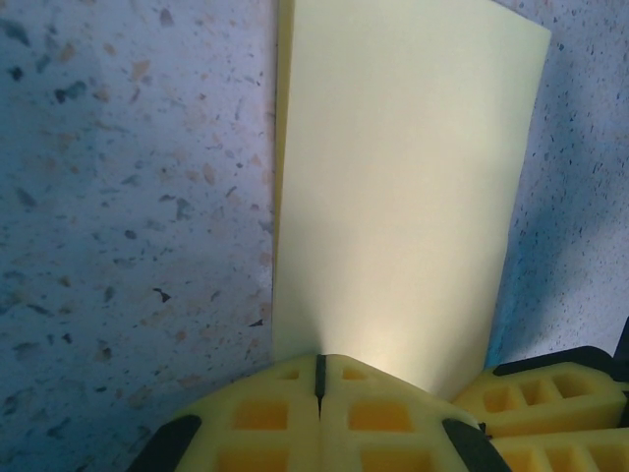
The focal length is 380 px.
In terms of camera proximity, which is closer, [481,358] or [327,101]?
[327,101]

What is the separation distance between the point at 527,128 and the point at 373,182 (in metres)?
0.079

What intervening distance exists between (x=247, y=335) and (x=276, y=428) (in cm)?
1.8

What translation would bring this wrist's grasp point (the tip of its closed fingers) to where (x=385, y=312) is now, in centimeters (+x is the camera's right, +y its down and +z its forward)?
(1.8, -1.3, 1.3)

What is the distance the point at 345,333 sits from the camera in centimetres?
9.8

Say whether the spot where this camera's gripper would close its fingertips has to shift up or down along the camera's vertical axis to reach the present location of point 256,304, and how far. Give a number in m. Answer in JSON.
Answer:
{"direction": "up", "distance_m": 0.020}

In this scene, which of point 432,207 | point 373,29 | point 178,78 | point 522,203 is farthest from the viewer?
point 522,203

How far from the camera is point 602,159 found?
195mm

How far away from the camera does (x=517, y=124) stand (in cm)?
12.9

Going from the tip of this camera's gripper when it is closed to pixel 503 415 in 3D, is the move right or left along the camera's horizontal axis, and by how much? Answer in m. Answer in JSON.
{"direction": "right", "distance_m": 0.062}

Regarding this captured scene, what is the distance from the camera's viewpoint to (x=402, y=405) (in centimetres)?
6.8

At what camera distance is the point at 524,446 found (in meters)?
0.112

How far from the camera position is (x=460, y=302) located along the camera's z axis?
0.132 metres

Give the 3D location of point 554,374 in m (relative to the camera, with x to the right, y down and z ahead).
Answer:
(0.084, 0.048, 0.132)

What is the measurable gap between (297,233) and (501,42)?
87 mm

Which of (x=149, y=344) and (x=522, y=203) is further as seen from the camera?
(x=522, y=203)

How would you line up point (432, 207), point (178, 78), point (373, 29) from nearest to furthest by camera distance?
point (178, 78) < point (373, 29) < point (432, 207)

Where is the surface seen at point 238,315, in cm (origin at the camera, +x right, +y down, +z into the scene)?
(-1.5, 1.6, 7.6)

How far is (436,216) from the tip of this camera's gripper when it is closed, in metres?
0.055

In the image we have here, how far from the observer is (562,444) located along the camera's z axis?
0.357 feet

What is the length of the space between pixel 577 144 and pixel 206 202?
0.173m

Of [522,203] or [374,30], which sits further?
[522,203]

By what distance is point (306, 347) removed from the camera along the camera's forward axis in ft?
0.296

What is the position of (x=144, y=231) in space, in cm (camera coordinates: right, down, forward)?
(-2.7, -0.1, 6.1)

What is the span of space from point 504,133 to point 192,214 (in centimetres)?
10.6

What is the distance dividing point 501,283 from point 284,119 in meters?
0.119

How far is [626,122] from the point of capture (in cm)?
20.4
